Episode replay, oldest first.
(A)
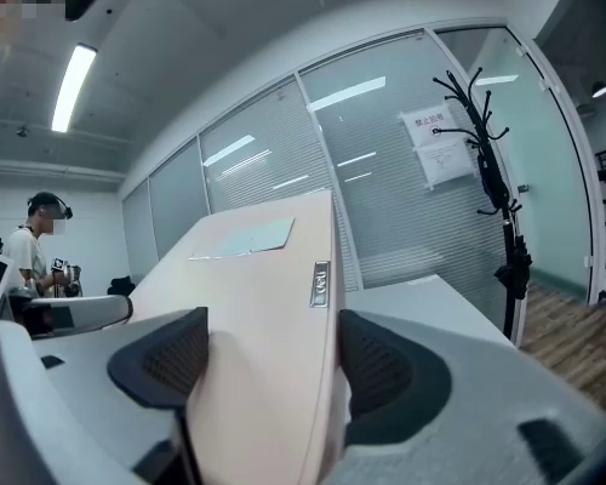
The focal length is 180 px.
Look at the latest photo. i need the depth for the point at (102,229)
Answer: Approximately 1847 millimeters
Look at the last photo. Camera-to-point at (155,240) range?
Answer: Approximately 1749 millimeters
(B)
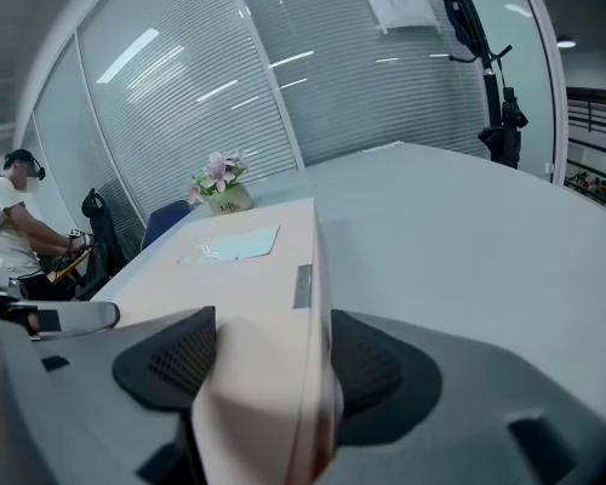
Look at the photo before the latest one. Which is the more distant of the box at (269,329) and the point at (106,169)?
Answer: The point at (106,169)
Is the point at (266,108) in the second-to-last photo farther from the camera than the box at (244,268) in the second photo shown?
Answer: Yep
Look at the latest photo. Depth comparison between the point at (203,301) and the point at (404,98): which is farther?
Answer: The point at (404,98)
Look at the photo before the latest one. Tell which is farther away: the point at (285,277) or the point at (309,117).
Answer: The point at (309,117)
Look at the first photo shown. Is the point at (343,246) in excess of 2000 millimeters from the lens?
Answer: Nope
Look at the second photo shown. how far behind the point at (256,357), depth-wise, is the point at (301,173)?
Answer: Approximately 582 millimeters
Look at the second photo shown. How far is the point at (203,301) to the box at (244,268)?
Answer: Approximately 38 millimeters
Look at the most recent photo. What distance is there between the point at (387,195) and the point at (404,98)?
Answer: Approximately 642 millimeters
